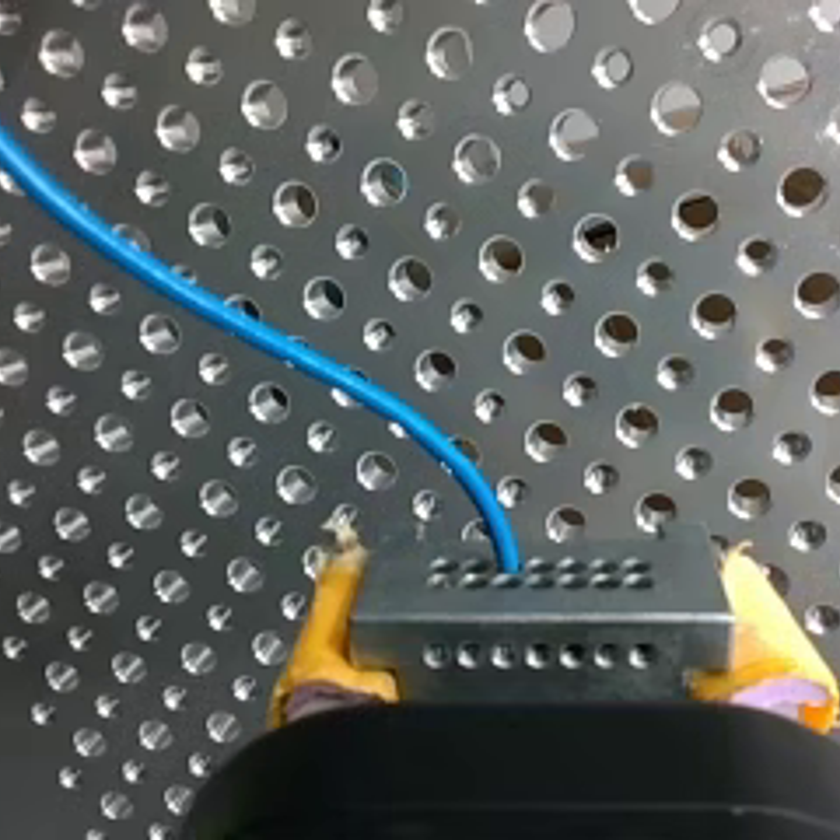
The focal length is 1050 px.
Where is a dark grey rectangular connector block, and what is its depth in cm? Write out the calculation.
Location: (593, 628)
Edge pixels: (354, 620), (729, 613)
Apparent size = sqrt((729 - 354)^2 + (620 - 613)^2) = 375 px
True size: about 3.9 cm
Distance from the camera = focal length * true size / apparent size = 1050 * 3.9 / 375 = 10.9 cm
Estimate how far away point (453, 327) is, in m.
0.222
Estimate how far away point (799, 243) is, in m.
0.204
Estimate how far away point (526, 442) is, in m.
0.228
